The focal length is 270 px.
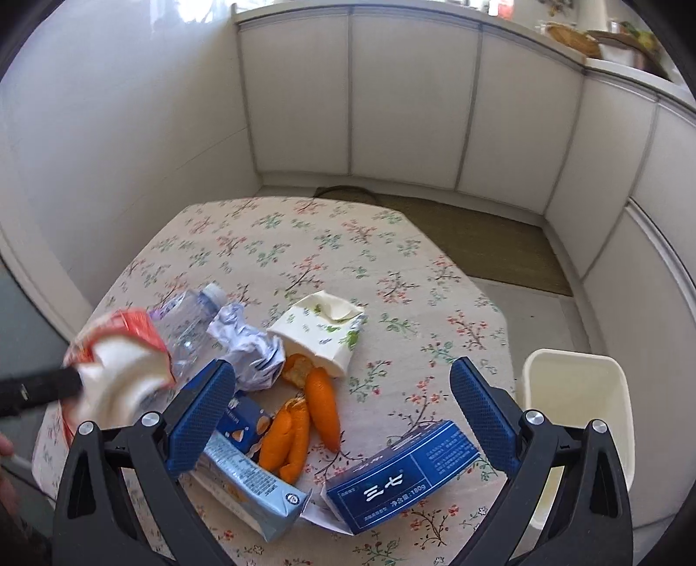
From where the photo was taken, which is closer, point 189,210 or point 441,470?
point 441,470

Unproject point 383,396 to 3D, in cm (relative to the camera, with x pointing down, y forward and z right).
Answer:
(10.5, 24.5, 4.0)

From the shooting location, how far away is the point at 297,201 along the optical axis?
1.502ft

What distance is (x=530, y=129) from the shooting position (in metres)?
0.62

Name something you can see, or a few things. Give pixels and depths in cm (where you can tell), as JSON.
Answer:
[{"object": "blue box", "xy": [404, 474], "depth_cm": 14.9}, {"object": "light-blue carton", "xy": [248, 483]}, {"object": "tipped paper cup", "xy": [322, 331], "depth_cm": 26.4}, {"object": "tablecloth", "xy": [304, 244], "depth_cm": 38.4}, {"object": "clear plastic bottle", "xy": [191, 317]}, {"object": "cream bin", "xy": [566, 354], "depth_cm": 25.4}]

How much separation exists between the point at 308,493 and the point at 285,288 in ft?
0.78

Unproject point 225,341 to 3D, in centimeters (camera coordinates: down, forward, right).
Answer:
(4.4, 20.6, -9.7)

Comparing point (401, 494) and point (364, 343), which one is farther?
point (364, 343)

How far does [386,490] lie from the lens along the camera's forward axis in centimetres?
14.1

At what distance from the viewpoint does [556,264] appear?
75.9 centimetres

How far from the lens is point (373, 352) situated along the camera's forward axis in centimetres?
27.9

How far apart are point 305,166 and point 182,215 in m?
0.61

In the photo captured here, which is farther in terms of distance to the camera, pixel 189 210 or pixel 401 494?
pixel 189 210

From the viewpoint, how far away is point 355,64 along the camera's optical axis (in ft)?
2.07

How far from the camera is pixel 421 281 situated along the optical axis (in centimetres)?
34.7

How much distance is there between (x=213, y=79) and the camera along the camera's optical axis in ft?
1.90

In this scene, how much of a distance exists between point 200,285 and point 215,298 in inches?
3.10

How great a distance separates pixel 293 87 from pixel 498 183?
2.660 feet
